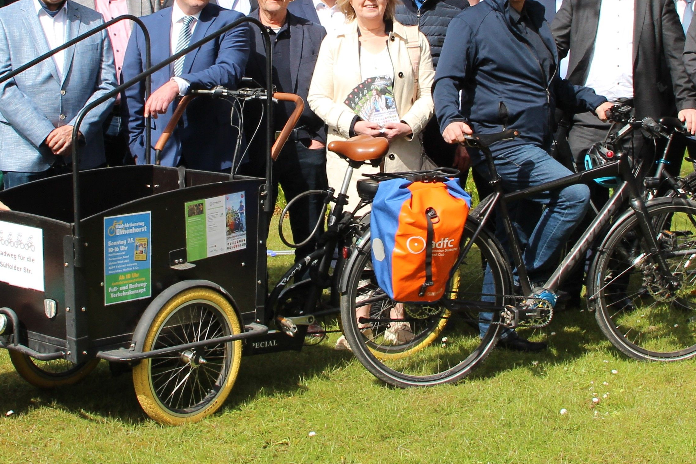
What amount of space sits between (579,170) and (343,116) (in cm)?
146

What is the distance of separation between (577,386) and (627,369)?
1.16 ft

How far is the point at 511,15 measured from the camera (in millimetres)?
5879

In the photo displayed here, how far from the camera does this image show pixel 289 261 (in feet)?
24.2

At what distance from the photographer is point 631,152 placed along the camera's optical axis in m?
5.64

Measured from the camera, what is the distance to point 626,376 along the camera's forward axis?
5622 mm

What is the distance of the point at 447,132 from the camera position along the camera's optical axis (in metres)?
5.42

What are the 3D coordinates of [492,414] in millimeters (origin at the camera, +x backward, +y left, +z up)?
(-5108, -598, -750)

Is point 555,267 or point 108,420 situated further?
point 555,267

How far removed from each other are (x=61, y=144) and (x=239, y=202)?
0.91 metres

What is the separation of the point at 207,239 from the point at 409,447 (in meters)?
1.19

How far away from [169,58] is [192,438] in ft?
4.95

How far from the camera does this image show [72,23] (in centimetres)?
569

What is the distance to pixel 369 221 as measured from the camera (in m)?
5.43

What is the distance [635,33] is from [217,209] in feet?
8.28

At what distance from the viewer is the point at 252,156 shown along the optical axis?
20.7ft

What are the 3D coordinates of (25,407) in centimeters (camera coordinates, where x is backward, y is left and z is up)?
(-522, 138, -75)

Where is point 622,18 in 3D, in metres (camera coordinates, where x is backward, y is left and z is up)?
(-6.32, -1.45, 1.13)

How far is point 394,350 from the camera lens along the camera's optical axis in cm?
553

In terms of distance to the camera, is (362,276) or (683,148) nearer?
(362,276)

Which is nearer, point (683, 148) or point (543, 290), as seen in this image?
point (543, 290)
